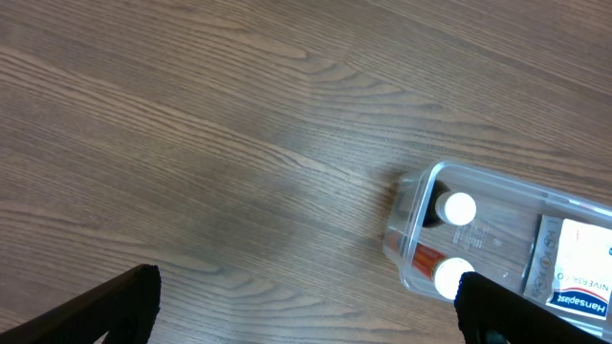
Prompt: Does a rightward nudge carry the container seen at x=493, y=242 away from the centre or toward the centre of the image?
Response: away from the centre

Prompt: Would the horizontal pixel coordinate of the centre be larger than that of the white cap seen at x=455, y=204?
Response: no

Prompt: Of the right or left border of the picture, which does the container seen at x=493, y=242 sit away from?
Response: left

